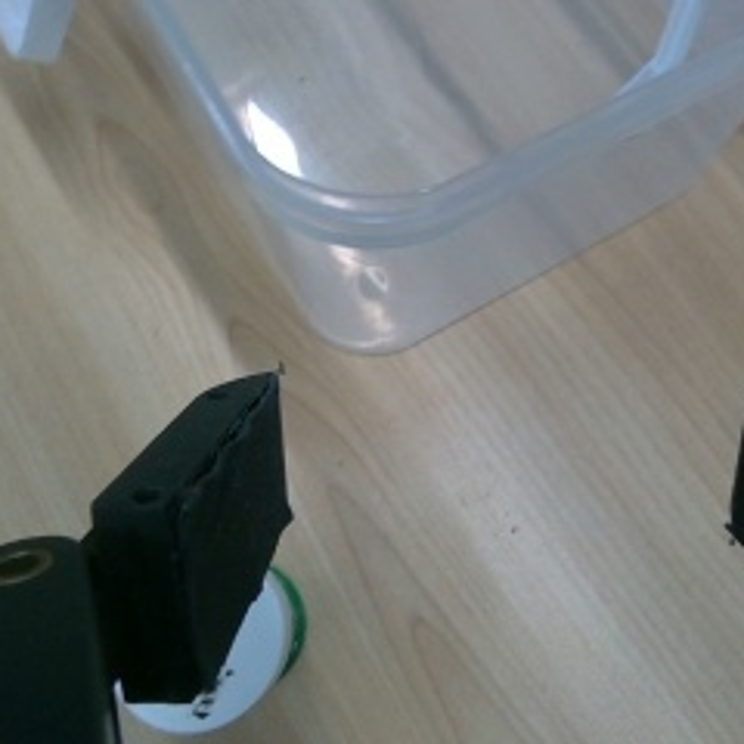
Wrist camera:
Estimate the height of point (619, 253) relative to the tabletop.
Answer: 0.0cm
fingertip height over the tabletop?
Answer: 11.7cm
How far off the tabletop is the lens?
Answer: 22.4cm
